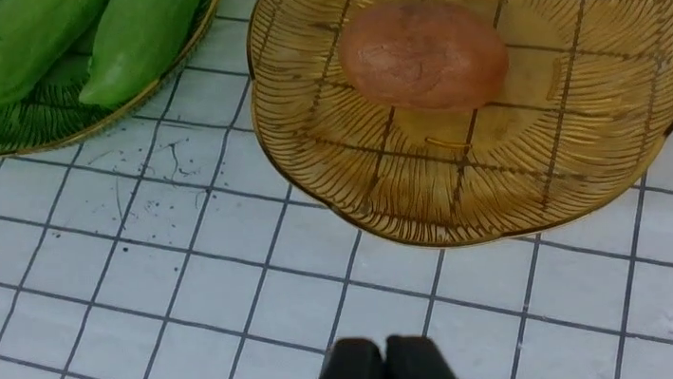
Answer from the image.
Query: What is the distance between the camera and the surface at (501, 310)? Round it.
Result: 44 centimetres.
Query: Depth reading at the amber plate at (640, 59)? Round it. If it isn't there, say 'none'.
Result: 48 centimetres.
